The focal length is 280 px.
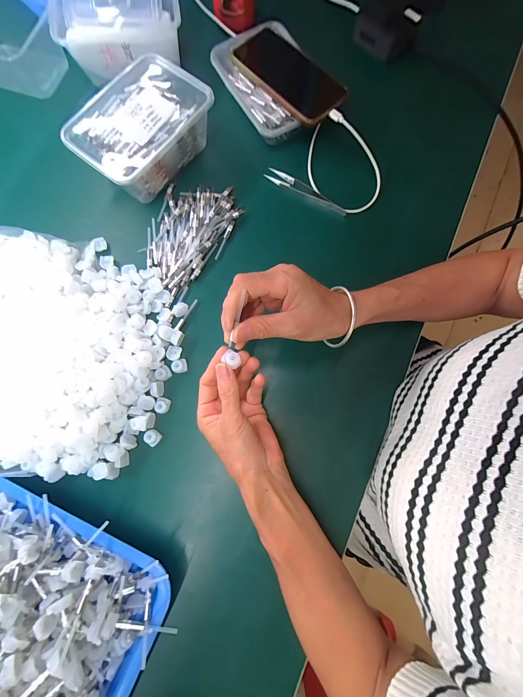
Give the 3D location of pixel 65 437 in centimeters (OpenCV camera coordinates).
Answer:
(-20.5, 9.4, 28.9)

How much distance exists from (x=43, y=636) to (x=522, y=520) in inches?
14.90

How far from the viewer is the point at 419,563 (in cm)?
20.5

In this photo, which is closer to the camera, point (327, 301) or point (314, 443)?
point (327, 301)

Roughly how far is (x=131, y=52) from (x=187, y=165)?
17.3cm

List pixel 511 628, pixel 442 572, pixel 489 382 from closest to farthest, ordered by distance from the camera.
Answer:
pixel 511 628 < pixel 442 572 < pixel 489 382

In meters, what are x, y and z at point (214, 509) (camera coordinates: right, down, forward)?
(-0.052, 0.181, 0.305)

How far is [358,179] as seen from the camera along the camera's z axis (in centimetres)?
39.2

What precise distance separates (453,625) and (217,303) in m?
0.36

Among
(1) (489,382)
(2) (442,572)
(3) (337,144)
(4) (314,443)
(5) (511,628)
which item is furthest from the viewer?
(3) (337,144)

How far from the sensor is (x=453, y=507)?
0.634 feet

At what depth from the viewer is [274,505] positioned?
257 millimetres

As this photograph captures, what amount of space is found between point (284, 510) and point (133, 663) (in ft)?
0.73

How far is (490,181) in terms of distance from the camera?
129.4 centimetres

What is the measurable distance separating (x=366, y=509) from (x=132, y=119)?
572 mm

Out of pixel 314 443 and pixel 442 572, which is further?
pixel 314 443

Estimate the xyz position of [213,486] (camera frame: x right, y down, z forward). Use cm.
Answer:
(-5.5, 15.9, 31.4)

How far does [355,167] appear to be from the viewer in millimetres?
392

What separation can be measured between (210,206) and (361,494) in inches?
16.26

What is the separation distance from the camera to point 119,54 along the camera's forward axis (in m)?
0.40

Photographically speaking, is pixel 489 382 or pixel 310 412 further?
pixel 310 412

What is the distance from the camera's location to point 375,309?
10.64 inches

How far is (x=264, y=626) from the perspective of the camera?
293 mm
